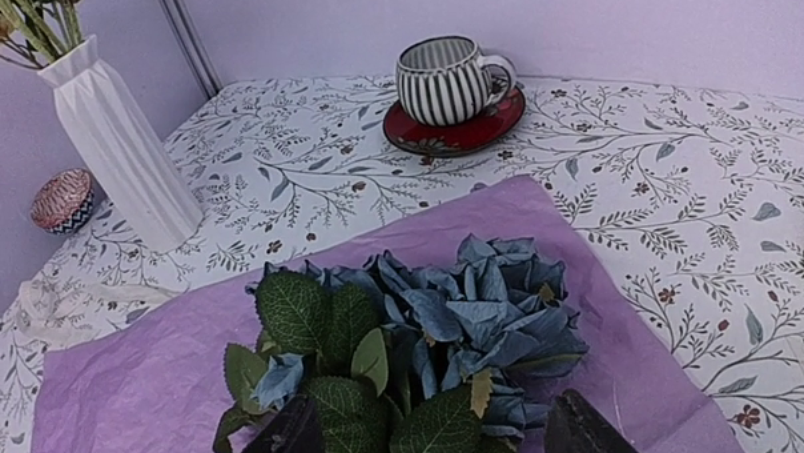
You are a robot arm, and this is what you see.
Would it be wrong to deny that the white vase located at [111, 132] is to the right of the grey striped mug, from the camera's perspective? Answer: no
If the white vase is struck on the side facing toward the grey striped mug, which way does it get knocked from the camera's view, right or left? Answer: left
